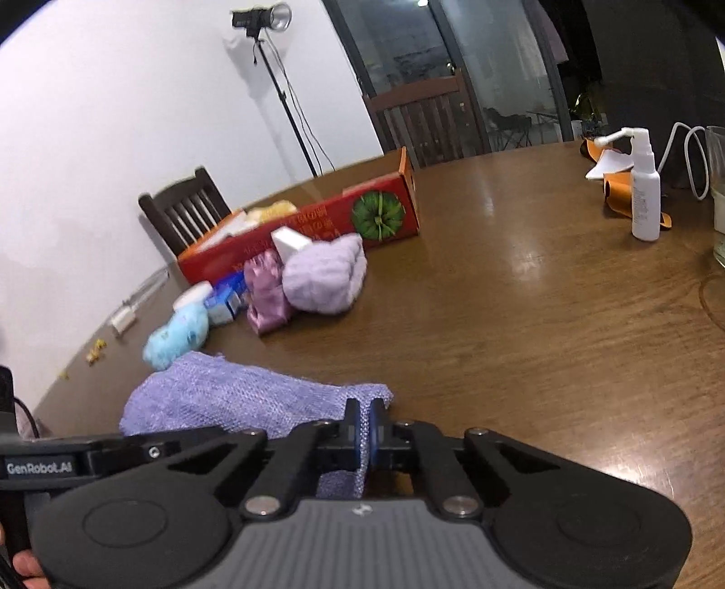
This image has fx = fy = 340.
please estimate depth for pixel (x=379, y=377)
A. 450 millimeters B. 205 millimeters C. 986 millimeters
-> B
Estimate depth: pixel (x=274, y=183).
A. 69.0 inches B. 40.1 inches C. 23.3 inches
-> A
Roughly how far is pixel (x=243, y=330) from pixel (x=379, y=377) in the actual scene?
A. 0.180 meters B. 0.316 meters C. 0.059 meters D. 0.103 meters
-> A
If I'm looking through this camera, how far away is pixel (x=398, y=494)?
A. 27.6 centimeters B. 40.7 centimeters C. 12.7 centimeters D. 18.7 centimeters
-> C
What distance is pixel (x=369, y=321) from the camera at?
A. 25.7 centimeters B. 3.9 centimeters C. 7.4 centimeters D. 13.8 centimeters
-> A
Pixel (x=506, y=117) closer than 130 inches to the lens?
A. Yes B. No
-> A
